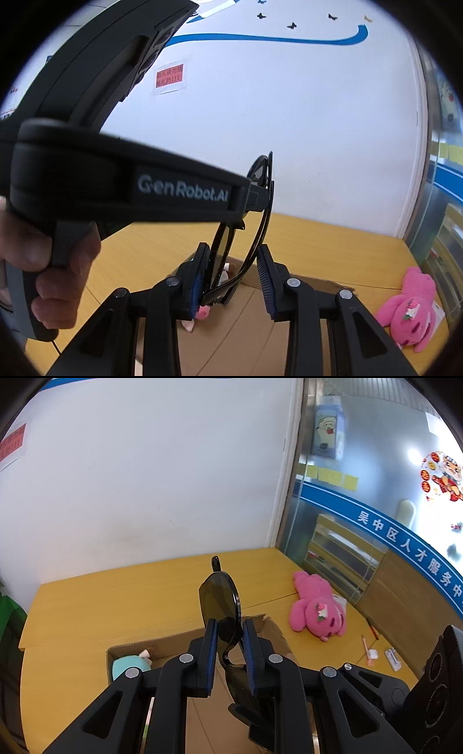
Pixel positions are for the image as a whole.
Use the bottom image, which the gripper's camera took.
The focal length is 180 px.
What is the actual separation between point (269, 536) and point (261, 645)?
3.359ft

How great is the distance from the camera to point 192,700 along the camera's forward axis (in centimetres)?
33.9

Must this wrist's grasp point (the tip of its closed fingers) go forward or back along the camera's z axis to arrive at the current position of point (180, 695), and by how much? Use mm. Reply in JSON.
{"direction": "back", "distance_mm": 76}

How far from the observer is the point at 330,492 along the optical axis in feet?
2.346

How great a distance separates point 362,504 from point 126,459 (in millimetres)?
993

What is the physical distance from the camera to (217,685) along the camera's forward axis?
38.3cm

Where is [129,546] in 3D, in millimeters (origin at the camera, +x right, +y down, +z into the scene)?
(-438, -136, 688)

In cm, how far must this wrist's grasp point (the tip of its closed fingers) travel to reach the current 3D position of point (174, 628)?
43.5

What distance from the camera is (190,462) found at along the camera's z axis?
1.975ft

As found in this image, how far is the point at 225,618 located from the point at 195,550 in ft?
2.567

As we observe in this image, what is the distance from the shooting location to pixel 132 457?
0.483 m

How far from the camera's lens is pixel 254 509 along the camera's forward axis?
0.886m

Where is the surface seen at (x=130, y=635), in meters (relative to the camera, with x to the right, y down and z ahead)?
(-0.296, 0.177, 0.457)

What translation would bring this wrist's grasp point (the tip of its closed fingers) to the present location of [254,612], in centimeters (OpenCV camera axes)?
(9.1, 8.9, 48.7)

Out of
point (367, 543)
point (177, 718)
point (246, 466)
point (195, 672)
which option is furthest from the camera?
point (246, 466)

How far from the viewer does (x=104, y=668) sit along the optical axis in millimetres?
348

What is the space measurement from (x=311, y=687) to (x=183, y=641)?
1.281 feet

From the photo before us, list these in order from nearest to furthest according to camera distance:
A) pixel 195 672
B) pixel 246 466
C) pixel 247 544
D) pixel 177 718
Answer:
1. pixel 177 718
2. pixel 195 672
3. pixel 246 466
4. pixel 247 544

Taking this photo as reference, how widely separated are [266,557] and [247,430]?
676mm

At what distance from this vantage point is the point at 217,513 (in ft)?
2.630

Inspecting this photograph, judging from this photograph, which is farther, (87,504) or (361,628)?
(361,628)

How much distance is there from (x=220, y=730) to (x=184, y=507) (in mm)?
790

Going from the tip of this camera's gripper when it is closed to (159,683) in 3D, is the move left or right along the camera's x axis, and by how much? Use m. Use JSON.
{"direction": "left", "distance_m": 0.028}

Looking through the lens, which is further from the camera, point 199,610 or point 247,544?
point 247,544

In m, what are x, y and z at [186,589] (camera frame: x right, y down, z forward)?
(-0.163, 0.047, 0.668)

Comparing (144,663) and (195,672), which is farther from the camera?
(144,663)

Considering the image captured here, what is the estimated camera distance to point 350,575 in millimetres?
731
